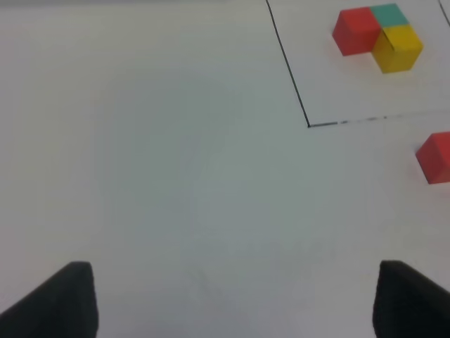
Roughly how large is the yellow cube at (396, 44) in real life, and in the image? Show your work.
Physical size: about 5.2 cm
Opposite edges: (394, 26), (400, 70)
Apparent size = sqrt((400 - 394)^2 + (70 - 26)^2) = 44 px
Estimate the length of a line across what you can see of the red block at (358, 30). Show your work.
Physical size: about 5.7 cm
Opposite edges: (332, 34), (380, 27)
Apparent size = sqrt((380 - 332)^2 + (34 - 27)^2) = 49 px
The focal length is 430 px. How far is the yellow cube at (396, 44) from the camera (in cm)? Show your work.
Depth = focal length * physical size / apparent size = 430 * 5.2 / 44 = 50.8 cm
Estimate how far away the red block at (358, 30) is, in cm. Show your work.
Depth = focal length * physical size / apparent size = 430 * 5.7 / 49 = 50.0 cm
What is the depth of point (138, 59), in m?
0.514
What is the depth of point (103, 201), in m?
0.420
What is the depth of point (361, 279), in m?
0.389
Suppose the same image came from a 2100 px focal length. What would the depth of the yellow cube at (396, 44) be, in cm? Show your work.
Depth = focal length * physical size / apparent size = 2100 * 5.2 / 44 = 248.2 cm
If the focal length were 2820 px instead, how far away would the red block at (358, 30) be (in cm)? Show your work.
Depth = focal length * physical size / apparent size = 2820 * 5.7 / 49 = 328.0 cm
